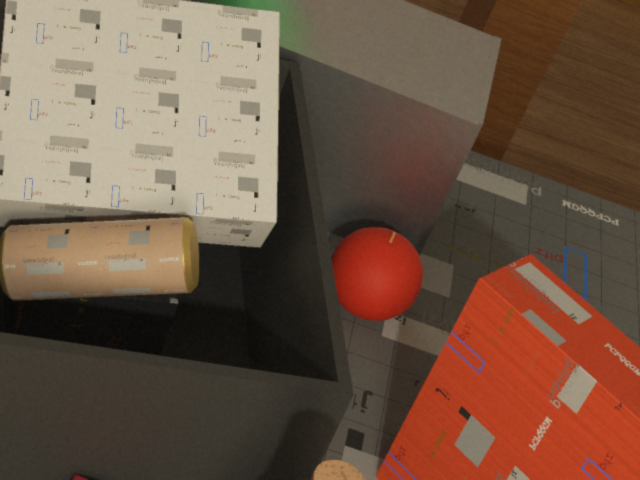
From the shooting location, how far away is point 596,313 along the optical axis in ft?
3.163

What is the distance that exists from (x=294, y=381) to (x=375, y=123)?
0.391 m

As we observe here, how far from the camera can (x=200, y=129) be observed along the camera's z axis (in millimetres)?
1039

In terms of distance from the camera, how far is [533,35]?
238.1 cm

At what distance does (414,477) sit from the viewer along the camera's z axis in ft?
3.453

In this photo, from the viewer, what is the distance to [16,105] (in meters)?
1.010

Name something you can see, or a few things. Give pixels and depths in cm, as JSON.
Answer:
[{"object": "can", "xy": [99, 259], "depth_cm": 95.6}]

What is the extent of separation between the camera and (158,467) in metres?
0.921

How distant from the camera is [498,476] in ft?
3.255

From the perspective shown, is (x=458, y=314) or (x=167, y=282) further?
(x=458, y=314)

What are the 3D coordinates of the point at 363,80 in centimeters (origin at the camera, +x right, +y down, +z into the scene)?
(3.7, -13.7, 119.9)

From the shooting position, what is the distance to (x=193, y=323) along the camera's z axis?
3.755ft

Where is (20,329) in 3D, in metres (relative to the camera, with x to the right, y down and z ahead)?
(-0.222, 0.066, 1.031)

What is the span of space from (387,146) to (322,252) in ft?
0.857

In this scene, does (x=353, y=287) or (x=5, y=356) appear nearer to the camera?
(x=5, y=356)

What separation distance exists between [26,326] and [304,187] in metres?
0.232

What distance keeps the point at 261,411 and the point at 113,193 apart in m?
0.214

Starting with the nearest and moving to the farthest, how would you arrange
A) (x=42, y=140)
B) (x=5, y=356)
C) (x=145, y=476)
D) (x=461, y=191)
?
(x=5, y=356), (x=145, y=476), (x=42, y=140), (x=461, y=191)
